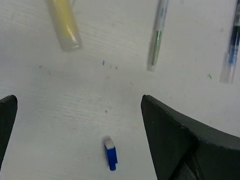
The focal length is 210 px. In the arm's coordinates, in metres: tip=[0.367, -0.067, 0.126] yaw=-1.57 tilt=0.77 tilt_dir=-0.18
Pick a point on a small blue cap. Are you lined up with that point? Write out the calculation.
Small blue cap: at (110, 152)
Going straight down, the gripper lands at: (69, 75)
Gap right in the image ≈ 0.051 m
Gap up in the image ≈ -0.100 m
Image right, in the arm's axes = (cos(yaw), sin(yaw)) = (cos(-1.57), sin(-1.57)) = (0.001, -1.000)
Image up, in the arm's axes = (-sin(yaw), cos(yaw)) = (1.000, 0.001)
Move = gap right × image right + gap up × image up = 0.051 × (0.001, -1.000) + (-0.100) × (1.000, 0.001) = (-0.100, -0.051) m
New position = tip + move = (0.367, -0.067) + (-0.100, -0.051) = (0.267, -0.118) m
Length of the move = √((-0.100)² + (-0.051)²) = 0.112 m
Lined up (within 0.02 m)? 0.112 ≥ 0.02, so no
